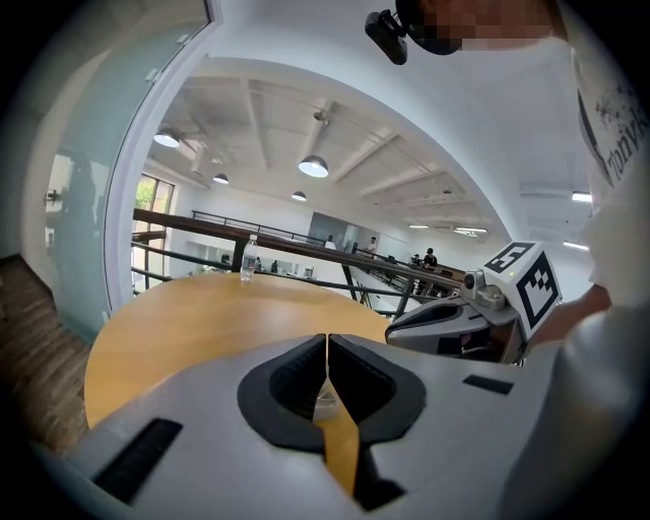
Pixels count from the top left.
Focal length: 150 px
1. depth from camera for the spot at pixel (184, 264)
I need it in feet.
14.1 feet
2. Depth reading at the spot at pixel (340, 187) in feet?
20.2 feet
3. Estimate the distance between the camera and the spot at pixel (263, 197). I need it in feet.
19.2 feet
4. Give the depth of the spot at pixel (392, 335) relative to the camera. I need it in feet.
0.5 feet
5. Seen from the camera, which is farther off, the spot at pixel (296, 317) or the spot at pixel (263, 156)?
the spot at pixel (263, 156)
